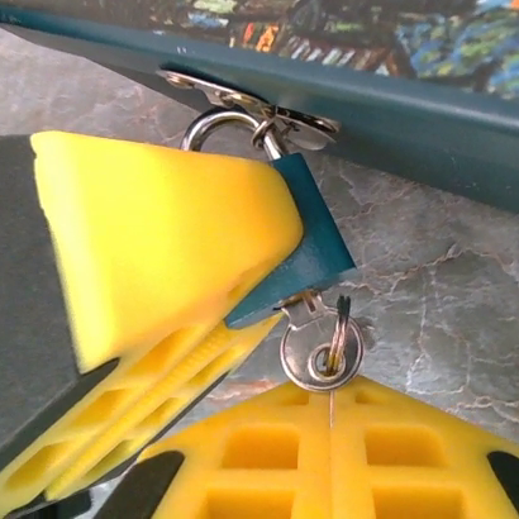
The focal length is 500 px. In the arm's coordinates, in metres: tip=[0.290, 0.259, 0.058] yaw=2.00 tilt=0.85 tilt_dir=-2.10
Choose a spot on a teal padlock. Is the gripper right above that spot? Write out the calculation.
Teal padlock: at (314, 238)
Where the gripper would land: (423, 375)
Error right in the image ≈ 0.004 m
Error up in the image ≈ 0.029 m
Image right, in the arm's axes = (cos(yaw), sin(yaw)) = (cos(2.00), sin(2.00)) = (-0.416, 0.909)
Image up, in the arm's axes = (-sin(yaw), cos(yaw)) = (-0.909, -0.416)
Move = error right × image right + error up × image up = 0.004 × (-0.416, 0.909) + 0.029 × (-0.909, -0.416) = (-0.028, -0.008) m
Goal = tip + move = (0.290, 0.259) + (-0.028, -0.008) = (0.262, 0.251) m
Distance to move = √((-0.028)² + (-0.008)²) = 0.029 m
Lined up (within 0.02 m)? 0.029 ≥ 0.02, so no
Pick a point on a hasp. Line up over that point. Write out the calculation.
Hasp: at (300, 124)
Where the gripper would land: (423, 375)
Error right in the image ≈ -0.001 m
Error up in the image ≈ 0.052 m
Image right, in the arm's axes = (cos(yaw), sin(yaw)) = (cos(2.00), sin(2.00)) = (-0.416, 0.909)
Image up, in the arm's axes = (-sin(yaw), cos(yaw)) = (-0.909, -0.416)
Move = error right × image right + error up × image up = -0.001 × (-0.416, 0.909) + 0.052 × (-0.909, -0.416) = (-0.047, -0.023) m
Goal = tip + move = (0.290, 0.259) + (-0.047, -0.023) = (0.243, 0.236) m
Distance to move = √((-0.047)² + (-0.023)²) = 0.052 m
Lined up before the move (within 0.02 m)? 0.052 ≥ 0.02, so no
